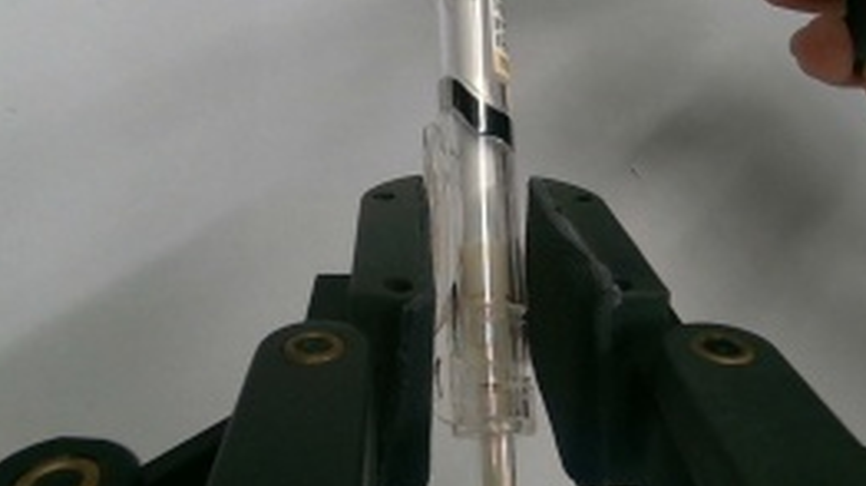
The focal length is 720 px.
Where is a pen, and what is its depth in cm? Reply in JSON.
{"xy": [474, 219], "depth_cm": 9.7}
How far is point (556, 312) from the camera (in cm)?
9.2
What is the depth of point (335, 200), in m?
0.175
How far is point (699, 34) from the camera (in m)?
0.283
